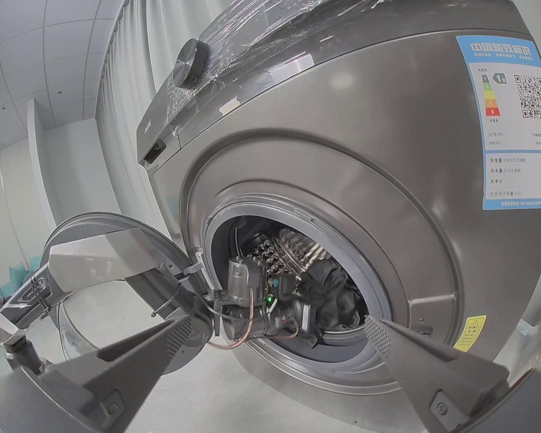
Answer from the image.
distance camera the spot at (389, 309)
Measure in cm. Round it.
Approx. 15 cm.
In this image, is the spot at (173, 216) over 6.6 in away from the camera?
Yes.
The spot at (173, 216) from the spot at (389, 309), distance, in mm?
Approx. 387 mm.
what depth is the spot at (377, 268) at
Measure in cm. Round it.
Approx. 15 cm.
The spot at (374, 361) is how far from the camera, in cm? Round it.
Approx. 18 cm.
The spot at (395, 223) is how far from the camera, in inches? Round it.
Approx. 5 in.
